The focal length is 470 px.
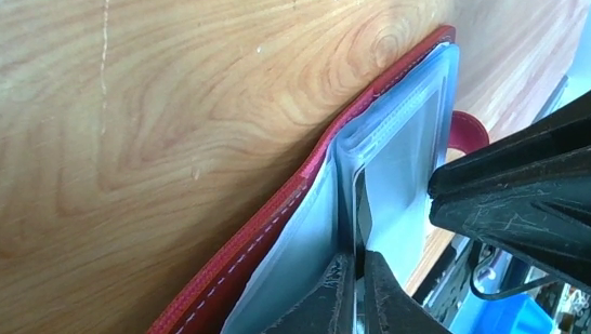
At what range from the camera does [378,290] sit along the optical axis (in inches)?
4.06

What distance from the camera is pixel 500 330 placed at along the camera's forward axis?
2.305 ft

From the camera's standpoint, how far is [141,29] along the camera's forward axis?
7.4 cm

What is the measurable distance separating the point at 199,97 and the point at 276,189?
3.6 cm

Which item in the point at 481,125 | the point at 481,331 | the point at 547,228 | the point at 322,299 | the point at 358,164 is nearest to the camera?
the point at 322,299

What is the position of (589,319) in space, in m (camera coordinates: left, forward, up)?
(-3.122, 4.469, -1.618)

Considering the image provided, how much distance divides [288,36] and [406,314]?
62 millimetres

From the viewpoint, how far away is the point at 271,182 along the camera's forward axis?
11.3 centimetres

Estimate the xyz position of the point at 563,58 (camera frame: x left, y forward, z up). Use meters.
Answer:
(-0.312, 0.516, 0.127)

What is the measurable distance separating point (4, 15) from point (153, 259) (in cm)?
4.6

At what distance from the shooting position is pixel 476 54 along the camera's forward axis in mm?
217

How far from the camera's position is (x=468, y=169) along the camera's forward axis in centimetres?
16.9

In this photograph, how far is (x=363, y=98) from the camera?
0.131 meters

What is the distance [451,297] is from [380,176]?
0.292 meters

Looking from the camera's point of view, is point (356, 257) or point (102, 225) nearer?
point (102, 225)

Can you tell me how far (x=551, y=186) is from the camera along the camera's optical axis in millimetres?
139

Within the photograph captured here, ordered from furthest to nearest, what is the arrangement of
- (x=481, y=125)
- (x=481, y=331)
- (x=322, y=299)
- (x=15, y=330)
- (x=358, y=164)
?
(x=481, y=331) → (x=481, y=125) → (x=358, y=164) → (x=322, y=299) → (x=15, y=330)

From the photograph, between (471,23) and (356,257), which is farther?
(471,23)

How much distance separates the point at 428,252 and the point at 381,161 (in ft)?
0.505

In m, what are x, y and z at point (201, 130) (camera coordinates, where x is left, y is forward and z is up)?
(0.017, 0.090, 0.007)

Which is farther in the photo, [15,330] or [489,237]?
[489,237]

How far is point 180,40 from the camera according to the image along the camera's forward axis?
0.080 metres
